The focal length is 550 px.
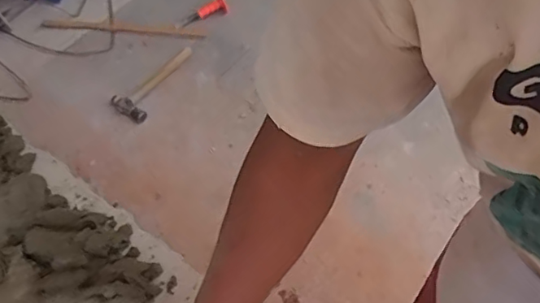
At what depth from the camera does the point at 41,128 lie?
1.58m

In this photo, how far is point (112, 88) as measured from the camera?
1.68 meters

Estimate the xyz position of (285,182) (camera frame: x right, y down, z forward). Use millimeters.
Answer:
(13, 26, 464)

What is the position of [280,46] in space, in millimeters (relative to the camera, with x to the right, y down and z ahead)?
(7, -70, 366)

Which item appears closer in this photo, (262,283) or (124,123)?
(262,283)

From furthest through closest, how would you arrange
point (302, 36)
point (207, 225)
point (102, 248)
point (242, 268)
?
point (207, 225), point (102, 248), point (242, 268), point (302, 36)

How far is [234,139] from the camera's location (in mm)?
1543

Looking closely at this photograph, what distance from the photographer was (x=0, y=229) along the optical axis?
0.86 meters

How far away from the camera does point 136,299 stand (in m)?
0.75

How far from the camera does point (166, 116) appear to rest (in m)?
1.62

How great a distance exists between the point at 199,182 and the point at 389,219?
1.737ft

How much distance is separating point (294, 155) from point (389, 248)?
1089mm

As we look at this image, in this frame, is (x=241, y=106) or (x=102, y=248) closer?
(x=102, y=248)

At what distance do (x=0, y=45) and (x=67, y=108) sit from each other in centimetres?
43.2

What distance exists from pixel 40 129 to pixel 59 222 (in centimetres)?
79.2

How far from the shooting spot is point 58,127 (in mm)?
1583

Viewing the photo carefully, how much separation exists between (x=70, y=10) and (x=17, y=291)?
1.38m

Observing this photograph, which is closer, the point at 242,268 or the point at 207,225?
the point at 242,268

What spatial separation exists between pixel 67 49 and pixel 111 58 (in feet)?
0.53

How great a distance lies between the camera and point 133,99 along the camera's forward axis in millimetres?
1661

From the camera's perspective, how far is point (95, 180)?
1476 millimetres

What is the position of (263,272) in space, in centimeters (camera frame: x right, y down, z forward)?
(-0.6, 10.7, 48.4)

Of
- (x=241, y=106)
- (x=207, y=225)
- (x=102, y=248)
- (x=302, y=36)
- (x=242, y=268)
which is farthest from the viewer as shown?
(x=241, y=106)
